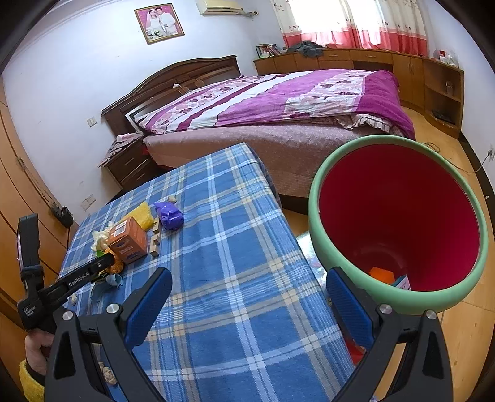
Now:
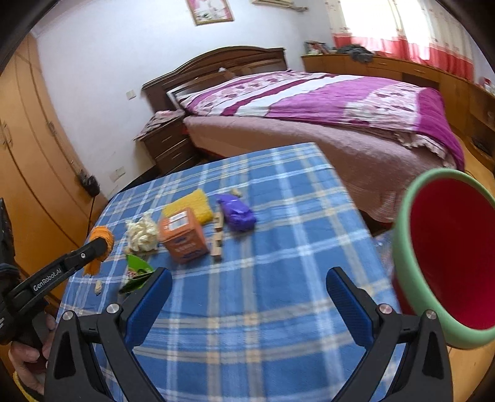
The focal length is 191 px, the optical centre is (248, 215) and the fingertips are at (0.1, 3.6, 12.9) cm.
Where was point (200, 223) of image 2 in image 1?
[143, 229]
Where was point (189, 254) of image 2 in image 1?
[132, 255]
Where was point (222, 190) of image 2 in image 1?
[163, 200]
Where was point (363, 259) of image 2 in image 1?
[274, 236]
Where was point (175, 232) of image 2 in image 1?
[116, 238]
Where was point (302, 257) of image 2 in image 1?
[218, 242]
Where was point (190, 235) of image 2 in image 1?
[127, 240]
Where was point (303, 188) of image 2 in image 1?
[227, 184]
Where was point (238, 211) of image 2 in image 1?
[167, 213]
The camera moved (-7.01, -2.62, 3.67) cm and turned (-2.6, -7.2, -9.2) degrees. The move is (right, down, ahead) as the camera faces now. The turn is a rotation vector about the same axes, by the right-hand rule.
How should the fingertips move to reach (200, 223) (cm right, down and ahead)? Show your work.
Match in image 1: (143, 229)
Lens distortion: too large to triangulate
Estimated depth ≈ 27.2 cm
Right of the camera ≈ -7.0 cm
Down from the camera ≈ 1.2 cm
From the fingertips = (right, down, depth) - fingertips = (-7.0, 1.2, 27.2) - (0.1, 3.6, 12.9) = (-7.1, -2.4, 14.3) cm
Is that point where the fingertips would close? no
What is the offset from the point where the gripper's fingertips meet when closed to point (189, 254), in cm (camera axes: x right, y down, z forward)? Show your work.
Match in image 1: (132, 255)
Lens distortion: too large to triangulate
Estimated depth ≈ 22.3 cm
Right of the camera ≈ -7.2 cm
Down from the camera ≈ 4.9 cm
From the fingertips = (right, down, depth) - fingertips = (-7.2, 4.9, 22.3) - (0.1, 3.6, 12.9) = (-7.3, 1.3, 9.4) cm
Is that point where the fingertips would close? no
